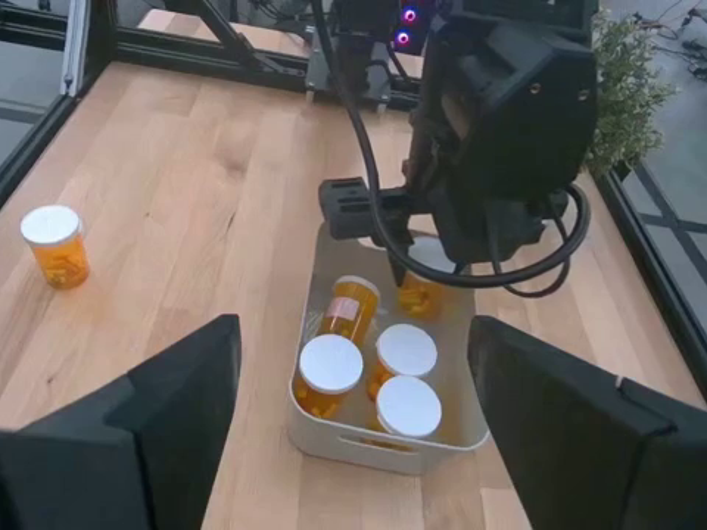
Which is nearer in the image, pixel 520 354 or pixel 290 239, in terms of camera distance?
pixel 520 354

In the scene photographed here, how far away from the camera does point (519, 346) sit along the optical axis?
0.296ft

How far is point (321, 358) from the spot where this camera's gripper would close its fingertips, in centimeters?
23.7

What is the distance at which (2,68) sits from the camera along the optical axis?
1854 mm

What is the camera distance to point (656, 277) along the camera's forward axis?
1.866 ft

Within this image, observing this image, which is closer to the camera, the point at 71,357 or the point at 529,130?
the point at 529,130

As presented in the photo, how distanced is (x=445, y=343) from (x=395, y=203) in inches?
6.90

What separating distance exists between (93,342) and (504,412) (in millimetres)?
376

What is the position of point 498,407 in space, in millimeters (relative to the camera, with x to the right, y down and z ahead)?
(28, 27, 95)

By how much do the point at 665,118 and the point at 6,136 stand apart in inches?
133.10

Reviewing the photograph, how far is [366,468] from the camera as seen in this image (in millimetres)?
367

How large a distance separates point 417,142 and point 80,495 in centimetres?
29.5

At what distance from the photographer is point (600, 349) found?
500mm

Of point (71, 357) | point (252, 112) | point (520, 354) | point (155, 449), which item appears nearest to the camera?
point (155, 449)

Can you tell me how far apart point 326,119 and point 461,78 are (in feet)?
1.44

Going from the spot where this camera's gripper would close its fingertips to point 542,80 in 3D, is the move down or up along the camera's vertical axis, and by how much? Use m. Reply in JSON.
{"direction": "up", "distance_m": 0.100}

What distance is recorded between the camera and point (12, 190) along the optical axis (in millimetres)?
465

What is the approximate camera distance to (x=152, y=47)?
663 mm

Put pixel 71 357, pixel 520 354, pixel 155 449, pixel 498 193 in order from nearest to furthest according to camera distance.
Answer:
pixel 155 449
pixel 520 354
pixel 498 193
pixel 71 357

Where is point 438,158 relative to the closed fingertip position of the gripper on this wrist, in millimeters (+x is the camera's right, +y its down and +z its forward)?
(51, -83, 185)

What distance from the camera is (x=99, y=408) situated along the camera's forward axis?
2.45 inches

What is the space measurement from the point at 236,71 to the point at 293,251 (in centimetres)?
33.7

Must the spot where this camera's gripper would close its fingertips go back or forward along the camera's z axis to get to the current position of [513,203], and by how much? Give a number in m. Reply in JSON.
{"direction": "forward", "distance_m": 0.165}

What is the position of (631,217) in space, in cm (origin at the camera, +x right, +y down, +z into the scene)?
(34.7, -6.0, 63.4)

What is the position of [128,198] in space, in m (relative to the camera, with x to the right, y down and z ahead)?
(-0.241, -0.072, 0.490)

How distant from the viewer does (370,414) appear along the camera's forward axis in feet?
1.28

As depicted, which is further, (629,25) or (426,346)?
(629,25)
